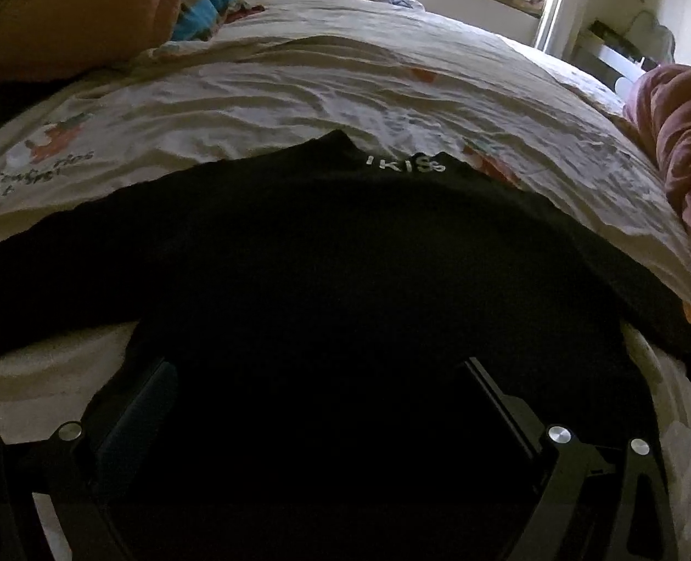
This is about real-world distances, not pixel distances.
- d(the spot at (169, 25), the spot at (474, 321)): 63.6 centimetres
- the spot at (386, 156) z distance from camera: 34.7 centimetres
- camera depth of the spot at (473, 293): 23.5 centimetres
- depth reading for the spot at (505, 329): 22.3 centimetres
